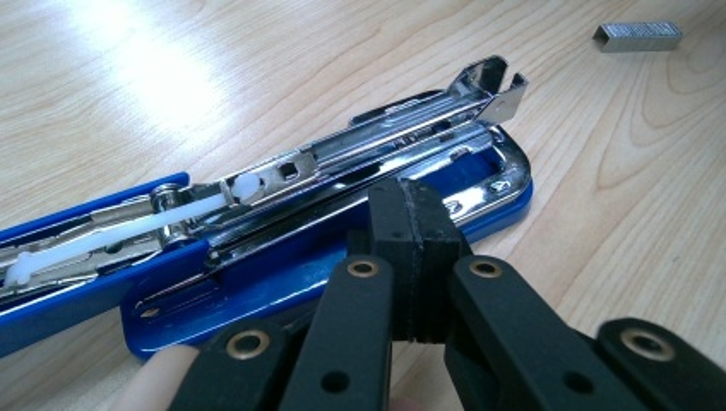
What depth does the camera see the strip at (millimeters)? 178 millimetres
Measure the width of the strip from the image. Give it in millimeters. 13 millimetres
